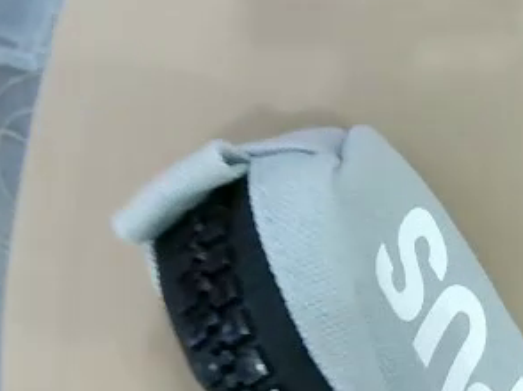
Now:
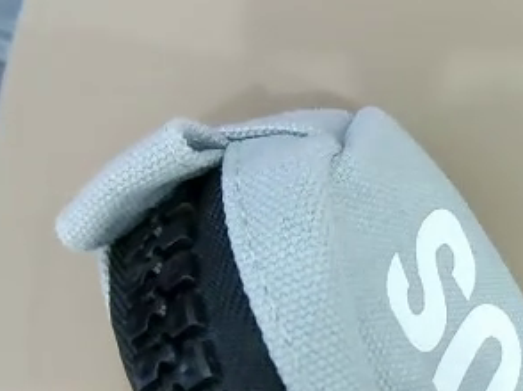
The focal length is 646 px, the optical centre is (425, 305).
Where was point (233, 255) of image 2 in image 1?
[262, 244]
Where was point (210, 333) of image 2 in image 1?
[246, 302]
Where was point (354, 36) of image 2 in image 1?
[344, 61]
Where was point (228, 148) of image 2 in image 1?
[252, 162]
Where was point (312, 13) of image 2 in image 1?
[308, 42]
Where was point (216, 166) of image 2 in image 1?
[243, 176]
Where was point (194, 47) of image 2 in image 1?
[210, 69]
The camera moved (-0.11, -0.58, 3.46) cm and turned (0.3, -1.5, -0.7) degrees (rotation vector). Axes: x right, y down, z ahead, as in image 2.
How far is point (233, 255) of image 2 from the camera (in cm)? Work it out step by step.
Same point in image 1: (262, 244)
Lens distortion: too large to triangulate
Depth by eye ≈ 9.1 cm
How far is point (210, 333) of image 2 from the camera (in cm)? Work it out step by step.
Same point in image 1: (246, 302)
Lens distortion: too large to triangulate
Depth by eye ≈ 9.0 cm
